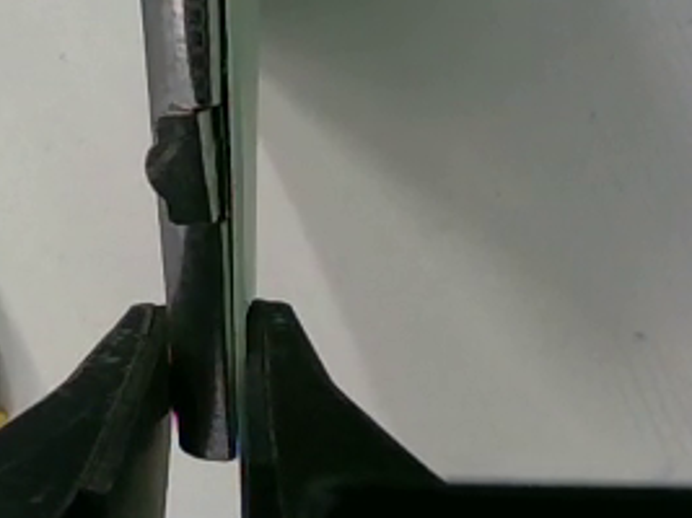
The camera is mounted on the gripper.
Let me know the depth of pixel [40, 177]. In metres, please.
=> Somewhere near 0.445 metres.
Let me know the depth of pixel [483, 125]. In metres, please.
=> Somewhere near 0.364 metres.
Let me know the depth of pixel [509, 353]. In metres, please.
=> Somewhere near 0.371 metres.
